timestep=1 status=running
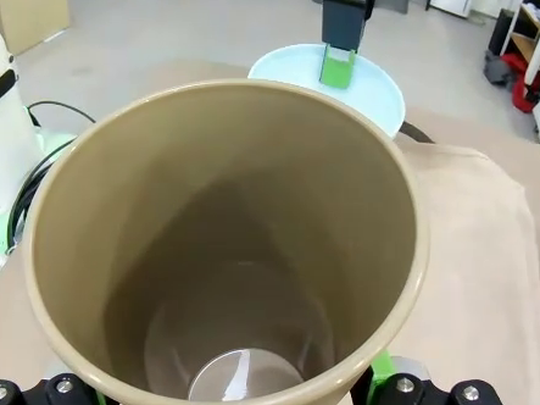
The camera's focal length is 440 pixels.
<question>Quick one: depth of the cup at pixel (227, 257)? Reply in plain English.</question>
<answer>Relative to the camera, the cup at pixel (227, 257) sits at a depth of 17.3 cm.</answer>
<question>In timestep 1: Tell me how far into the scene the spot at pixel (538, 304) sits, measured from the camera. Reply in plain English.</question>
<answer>The camera sees the spot at pixel (538, 304) at a depth of 35.8 cm.</answer>
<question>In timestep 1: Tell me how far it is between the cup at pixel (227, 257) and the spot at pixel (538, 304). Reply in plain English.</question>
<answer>The cup at pixel (227, 257) and the spot at pixel (538, 304) are 33.7 cm apart.</answer>
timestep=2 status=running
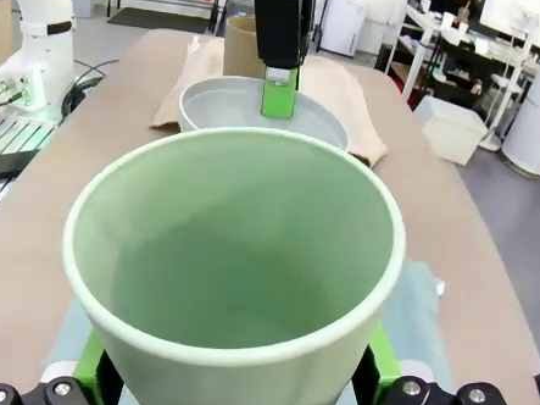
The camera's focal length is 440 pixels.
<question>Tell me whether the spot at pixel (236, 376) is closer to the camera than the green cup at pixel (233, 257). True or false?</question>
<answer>true</answer>
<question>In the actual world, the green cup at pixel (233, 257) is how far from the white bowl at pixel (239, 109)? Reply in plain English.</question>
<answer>Measured in 3D, the distance from the green cup at pixel (233, 257) to the white bowl at pixel (239, 109) is 20.7 cm.</answer>
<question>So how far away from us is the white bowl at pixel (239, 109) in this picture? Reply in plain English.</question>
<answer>Along the camera's viewing axis, the white bowl at pixel (239, 109) is 33.8 cm out.</answer>
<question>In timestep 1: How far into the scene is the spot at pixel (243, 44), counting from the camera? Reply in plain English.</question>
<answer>The spot at pixel (243, 44) sits 240.4 cm from the camera.</answer>
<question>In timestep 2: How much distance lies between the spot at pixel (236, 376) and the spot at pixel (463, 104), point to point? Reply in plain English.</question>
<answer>Between the spot at pixel (236, 376) and the spot at pixel (463, 104), the distance is 313.4 cm.</answer>
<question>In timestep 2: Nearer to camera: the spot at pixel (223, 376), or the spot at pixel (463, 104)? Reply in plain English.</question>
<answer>Checking the spot at pixel (223, 376) against the spot at pixel (463, 104), the one with less depth is the spot at pixel (223, 376).</answer>
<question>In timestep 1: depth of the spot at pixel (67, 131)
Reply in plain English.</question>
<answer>The picture puts the spot at pixel (67, 131) at a depth of 176.7 cm.</answer>
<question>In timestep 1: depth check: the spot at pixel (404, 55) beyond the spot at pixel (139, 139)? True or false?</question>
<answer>true</answer>
